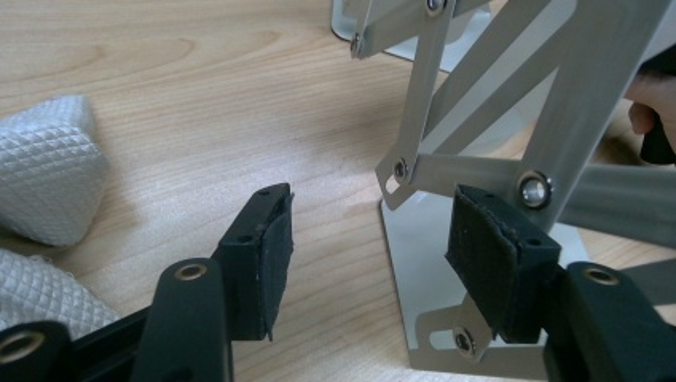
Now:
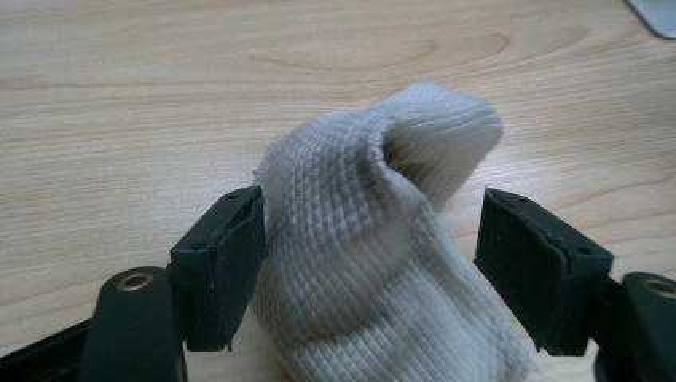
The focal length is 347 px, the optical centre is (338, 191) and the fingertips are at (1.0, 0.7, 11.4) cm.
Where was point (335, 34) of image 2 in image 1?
out of view
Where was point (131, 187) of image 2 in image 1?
out of view
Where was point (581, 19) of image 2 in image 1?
[272, 24]
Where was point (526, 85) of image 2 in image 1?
[209, 90]
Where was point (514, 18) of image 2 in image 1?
[203, 22]
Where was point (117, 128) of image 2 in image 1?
out of view
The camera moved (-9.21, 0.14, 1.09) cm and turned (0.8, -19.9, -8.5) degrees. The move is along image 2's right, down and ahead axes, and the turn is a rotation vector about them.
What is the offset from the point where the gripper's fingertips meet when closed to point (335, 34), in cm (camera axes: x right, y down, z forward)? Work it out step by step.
Match in image 1: out of view, so can't triangulate
Depth by eye ≈ 18.5 cm
Right of the camera = (x - centre x) · depth / focal length = (335 - 338) · 18.5 / 347 = -0.2 cm
Down from the camera = (y - centre y) · depth / focal length = (34 - 191) · 18.5 / 347 = -8.4 cm
From the fingertips = (right, down, depth) - fingertips = (-0.2, -8.4, 18.5) - (1.0, 0.7, 11.4) = (-1.2, -9.1, 7.1) cm
Between the fingers? no
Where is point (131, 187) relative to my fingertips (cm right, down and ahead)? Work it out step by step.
Match in image 1: out of view, so can't triangulate
Depth by eye ≈ 14.6 cm
Right of the camera = (x - centre x) · depth / focal length = (131 - 338) · 14.6 / 347 = -8.7 cm
Down from the camera = (y - centre y) · depth / focal length = (187 - 191) · 14.6 / 347 = -0.2 cm
From the fingertips = (right, down, depth) - fingertips = (-8.7, -0.2, 14.6) - (1.0, 0.7, 11.4) = (-9.7, -0.9, 3.2) cm
Between the fingers? no
